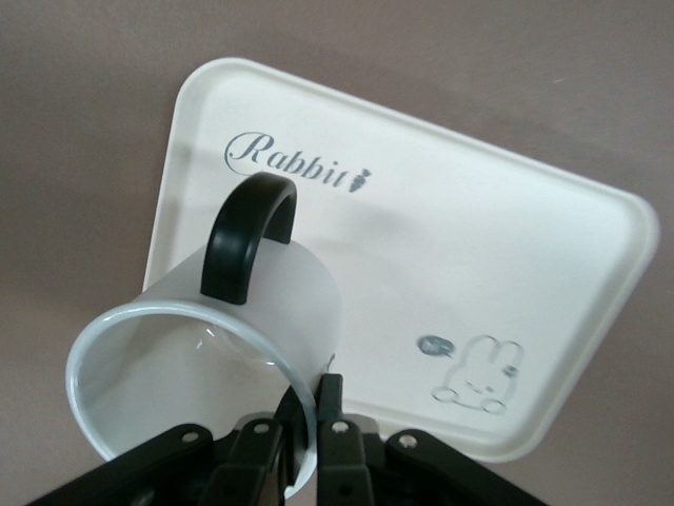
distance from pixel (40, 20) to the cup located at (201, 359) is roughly 20.0 centimetres
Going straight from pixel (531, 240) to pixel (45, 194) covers 30.7 centimetres.
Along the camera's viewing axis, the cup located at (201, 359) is 20.5 centimetres out.
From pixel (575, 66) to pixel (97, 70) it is 27.1 centimetres.
